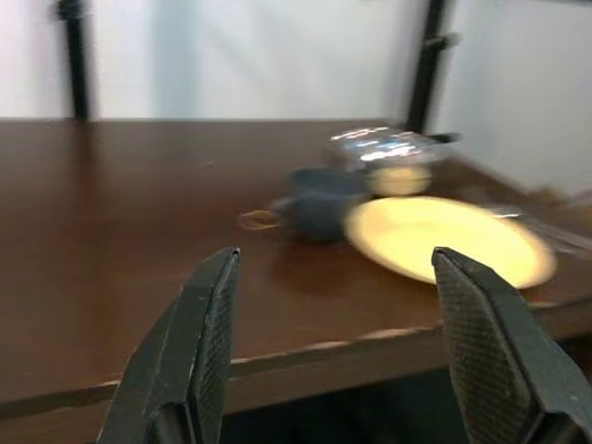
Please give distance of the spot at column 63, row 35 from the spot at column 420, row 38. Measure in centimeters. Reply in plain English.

distance from the spot at column 63, row 35 to the spot at column 420, row 38 is roughly 74.7 centimetres

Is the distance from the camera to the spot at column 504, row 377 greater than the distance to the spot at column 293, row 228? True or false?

false

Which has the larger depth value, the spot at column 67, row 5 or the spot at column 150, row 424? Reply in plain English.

Ranking the spot at column 67, row 5 and the spot at column 150, row 424 by depth, the farther comes out as the spot at column 67, row 5.

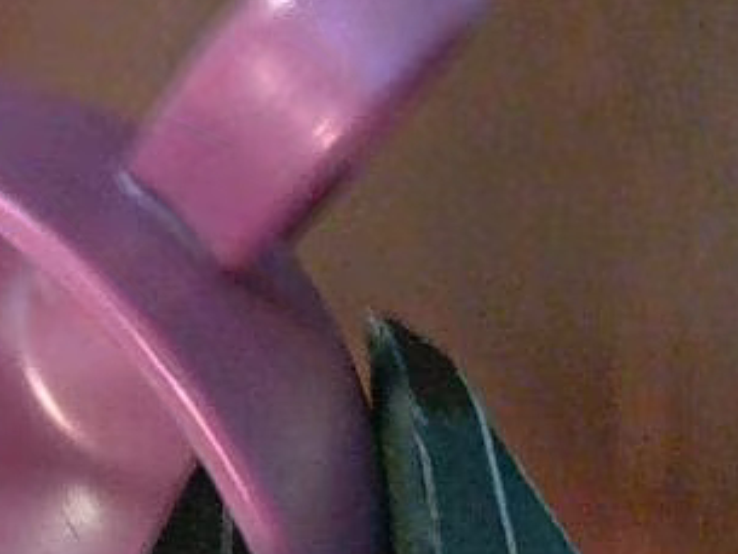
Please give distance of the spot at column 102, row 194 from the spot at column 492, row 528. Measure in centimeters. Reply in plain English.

distance from the spot at column 102, row 194 to the spot at column 492, row 528 is roughly 3.7 centimetres

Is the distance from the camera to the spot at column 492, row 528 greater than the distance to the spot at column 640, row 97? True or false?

false

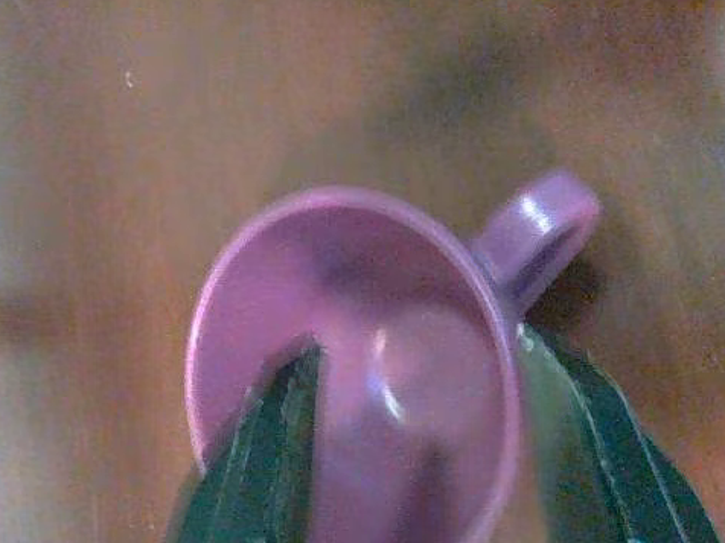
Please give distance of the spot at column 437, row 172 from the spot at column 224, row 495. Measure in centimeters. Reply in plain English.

distance from the spot at column 437, row 172 to the spot at column 224, row 495 is roughly 14.6 centimetres

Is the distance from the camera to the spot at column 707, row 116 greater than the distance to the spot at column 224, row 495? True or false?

true

